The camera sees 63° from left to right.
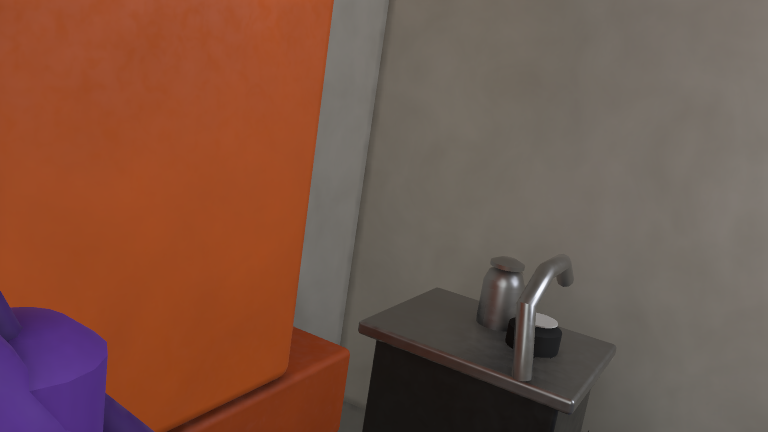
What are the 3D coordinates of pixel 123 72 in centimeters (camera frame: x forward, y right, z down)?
(97.6, -40.2, -22.2)

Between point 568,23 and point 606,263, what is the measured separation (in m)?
1.065

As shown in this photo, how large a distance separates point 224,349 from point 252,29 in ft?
2.142

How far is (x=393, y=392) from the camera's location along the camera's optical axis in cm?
217.2

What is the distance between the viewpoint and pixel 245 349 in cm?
138.9

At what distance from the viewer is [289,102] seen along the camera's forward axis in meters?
1.322

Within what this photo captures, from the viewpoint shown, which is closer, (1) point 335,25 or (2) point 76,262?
(2) point 76,262

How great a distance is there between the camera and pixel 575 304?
2.873m

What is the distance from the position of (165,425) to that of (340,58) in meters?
2.102

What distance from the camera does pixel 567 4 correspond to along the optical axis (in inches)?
108.59

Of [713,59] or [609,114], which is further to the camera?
[609,114]

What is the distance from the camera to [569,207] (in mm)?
2842

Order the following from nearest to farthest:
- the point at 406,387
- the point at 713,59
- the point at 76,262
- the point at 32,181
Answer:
the point at 32,181 → the point at 76,262 → the point at 406,387 → the point at 713,59

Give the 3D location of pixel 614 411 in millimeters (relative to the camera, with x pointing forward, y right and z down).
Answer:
(2830, 1032, 875)

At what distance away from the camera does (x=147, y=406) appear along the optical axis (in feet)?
3.875

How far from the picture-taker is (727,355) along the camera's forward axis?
101.19 inches

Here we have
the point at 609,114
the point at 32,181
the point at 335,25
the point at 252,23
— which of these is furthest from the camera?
the point at 335,25

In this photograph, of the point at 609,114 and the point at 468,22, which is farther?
the point at 468,22

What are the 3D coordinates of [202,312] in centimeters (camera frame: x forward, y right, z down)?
(124.7, -35.8, 19.0)

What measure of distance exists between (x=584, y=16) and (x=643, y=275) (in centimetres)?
114.3

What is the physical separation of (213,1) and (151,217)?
388 mm

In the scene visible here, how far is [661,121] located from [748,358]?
1.014 m

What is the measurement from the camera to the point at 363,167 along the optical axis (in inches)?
132.79
